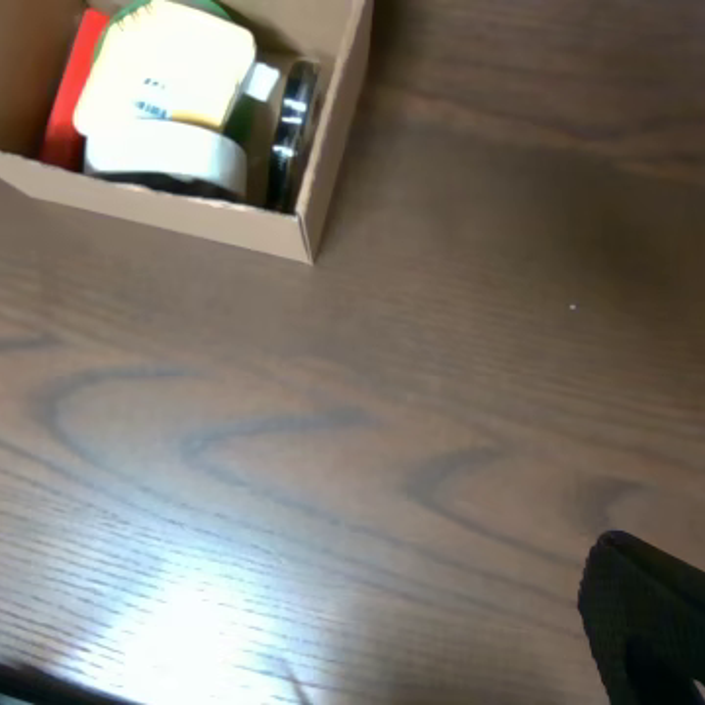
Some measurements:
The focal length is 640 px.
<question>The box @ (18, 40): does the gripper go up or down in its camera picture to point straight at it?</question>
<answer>Up, in the camera frame.</answer>
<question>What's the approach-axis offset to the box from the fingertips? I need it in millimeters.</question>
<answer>Approx. 314 mm.</answer>
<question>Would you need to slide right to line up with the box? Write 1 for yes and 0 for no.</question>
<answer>0</answer>
